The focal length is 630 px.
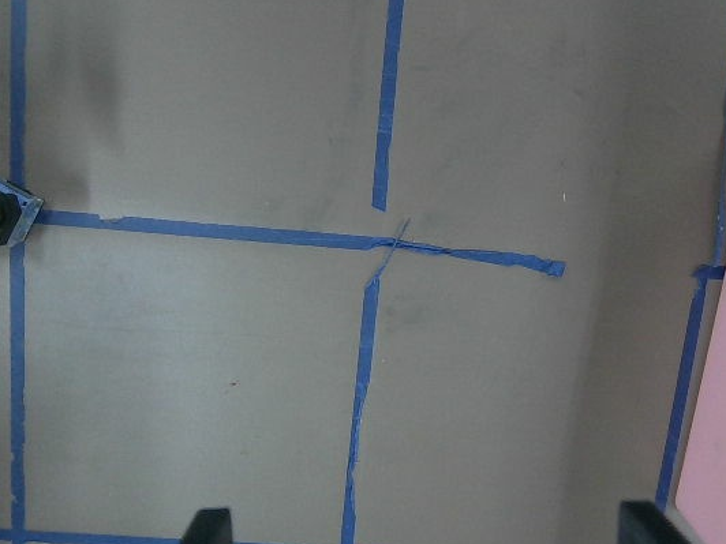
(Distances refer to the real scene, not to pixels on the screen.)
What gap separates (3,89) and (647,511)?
443 millimetres

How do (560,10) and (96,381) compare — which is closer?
(560,10)

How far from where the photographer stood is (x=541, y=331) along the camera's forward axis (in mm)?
451

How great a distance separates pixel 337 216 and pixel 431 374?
131 mm

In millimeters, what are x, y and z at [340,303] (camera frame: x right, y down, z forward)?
(-16, 22, 444)

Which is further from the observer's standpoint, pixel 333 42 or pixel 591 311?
pixel 591 311

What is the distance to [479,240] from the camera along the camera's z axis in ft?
1.443

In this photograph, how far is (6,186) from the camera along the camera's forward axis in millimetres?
410

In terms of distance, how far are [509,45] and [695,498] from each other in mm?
342

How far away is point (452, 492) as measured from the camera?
46.7cm

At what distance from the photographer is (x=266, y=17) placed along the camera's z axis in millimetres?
415

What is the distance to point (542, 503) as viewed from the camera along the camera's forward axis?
47.0 cm

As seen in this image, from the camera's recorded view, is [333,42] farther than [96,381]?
No

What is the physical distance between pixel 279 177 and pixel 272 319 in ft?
0.322

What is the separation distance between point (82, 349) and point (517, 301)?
1.008ft

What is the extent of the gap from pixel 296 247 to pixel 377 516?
8.25 inches

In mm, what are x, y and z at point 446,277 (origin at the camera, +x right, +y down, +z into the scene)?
(59, 4, 443)

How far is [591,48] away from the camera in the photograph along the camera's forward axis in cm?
42.3

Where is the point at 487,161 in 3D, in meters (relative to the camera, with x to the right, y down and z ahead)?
(0.085, -0.075, 0.432)

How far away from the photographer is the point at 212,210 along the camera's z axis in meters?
0.432

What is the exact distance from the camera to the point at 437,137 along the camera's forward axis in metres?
0.429
